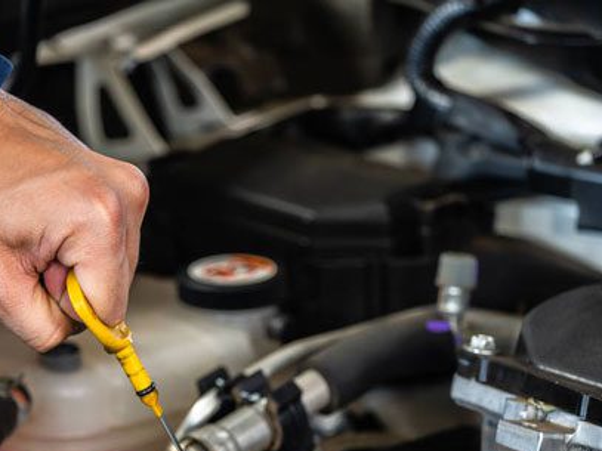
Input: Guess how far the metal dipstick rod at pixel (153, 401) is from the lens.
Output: 95.5 cm
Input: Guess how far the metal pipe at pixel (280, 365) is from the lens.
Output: 114.7 cm
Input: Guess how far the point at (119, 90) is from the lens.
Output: 143.1 cm
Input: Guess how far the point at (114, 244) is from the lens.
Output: 87.7 cm
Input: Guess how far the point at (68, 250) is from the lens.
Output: 87.7 cm
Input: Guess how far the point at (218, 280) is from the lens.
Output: 122.7 cm
